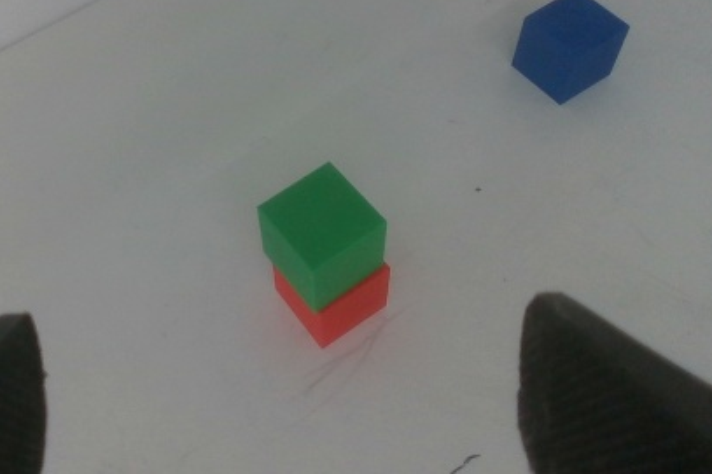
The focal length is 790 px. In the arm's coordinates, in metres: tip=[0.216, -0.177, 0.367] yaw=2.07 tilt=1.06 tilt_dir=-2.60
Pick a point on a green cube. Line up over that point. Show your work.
Green cube: at (322, 231)
Going straight down, the gripper lands: below the image
Gap right in the image ≈ 0.007 m
Gap up in the image ≈ 0.175 m
Image right, in the arm's axes = (cos(yaw), sin(yaw)) = (cos(2.07), sin(2.07)) = (-0.479, 0.878)
Image up, in the arm's axes = (-sin(yaw), cos(yaw)) = (-0.878, -0.479)
Move = gap right × image right + gap up × image up = 0.007 × (-0.479, 0.878) + 0.175 × (-0.878, -0.479) = (-0.157, -0.078) m
New position = tip + move = (0.216, -0.177) + (-0.157, -0.078) = (0.059, -0.255) m
Length of the move = √((-0.157)² + (-0.078)²) = 0.175 m
Already lined up (within 0.02 m)? 0.175 ≥ 0.02, so no
